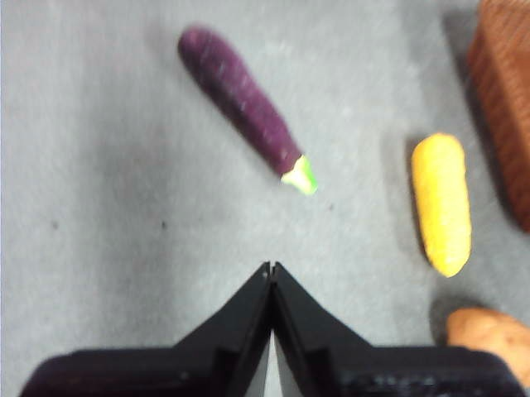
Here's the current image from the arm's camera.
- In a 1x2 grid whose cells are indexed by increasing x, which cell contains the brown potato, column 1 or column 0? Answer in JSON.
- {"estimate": "column 1"}
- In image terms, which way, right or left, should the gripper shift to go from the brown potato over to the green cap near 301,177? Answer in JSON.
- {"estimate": "left"}
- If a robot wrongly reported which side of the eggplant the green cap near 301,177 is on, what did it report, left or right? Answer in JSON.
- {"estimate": "left"}
